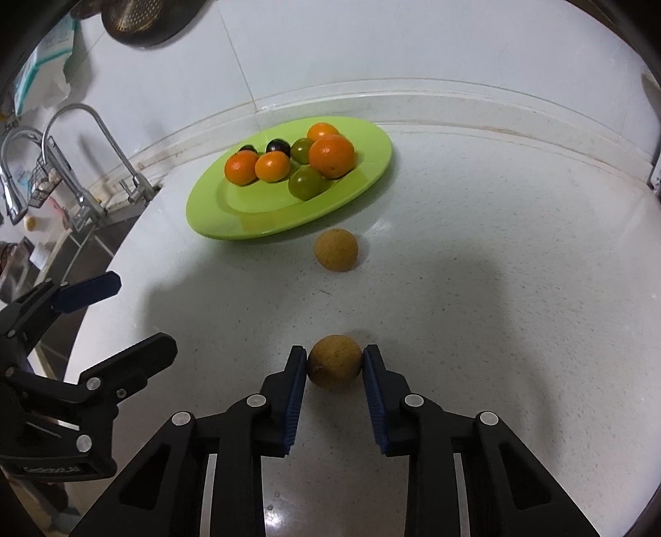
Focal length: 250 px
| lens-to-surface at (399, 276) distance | 15.4 cm. |
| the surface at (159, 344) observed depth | 9.1 cm. |
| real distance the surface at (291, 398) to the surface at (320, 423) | 5.1 cm. |
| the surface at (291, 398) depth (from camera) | 7.8 cm. |
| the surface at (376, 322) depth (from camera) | 14.1 cm. |
